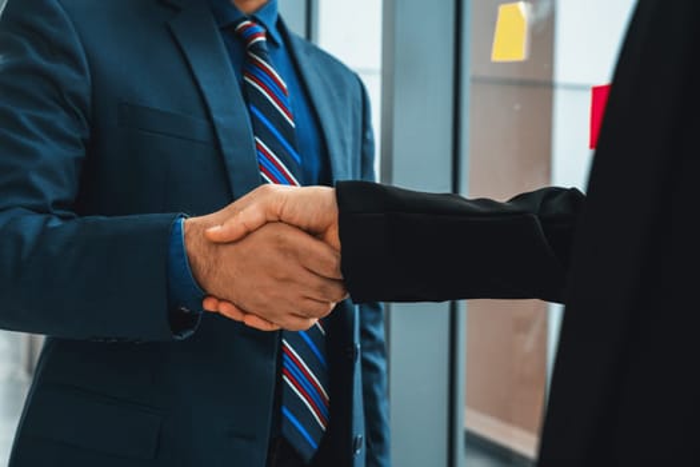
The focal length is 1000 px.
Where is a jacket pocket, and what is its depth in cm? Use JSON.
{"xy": [94, 422], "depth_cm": 104.5}
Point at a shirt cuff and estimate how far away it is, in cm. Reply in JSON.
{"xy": [182, 286], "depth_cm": 100.4}
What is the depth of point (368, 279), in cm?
94.7
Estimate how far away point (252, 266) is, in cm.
101.2
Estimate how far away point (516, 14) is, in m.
1.481
